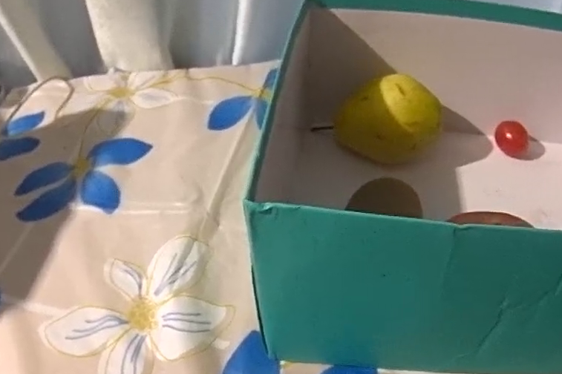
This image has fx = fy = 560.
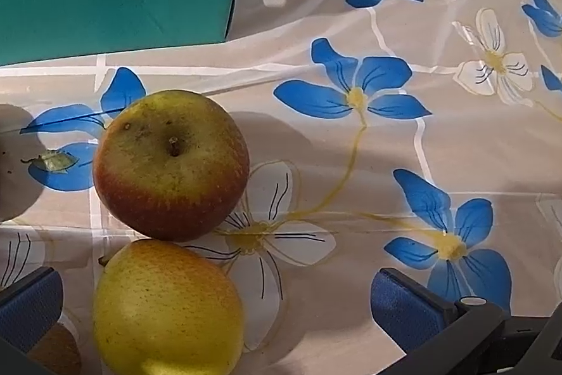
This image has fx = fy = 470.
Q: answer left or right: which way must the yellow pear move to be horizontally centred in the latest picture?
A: Right.
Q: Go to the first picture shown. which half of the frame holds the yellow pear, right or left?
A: Right.
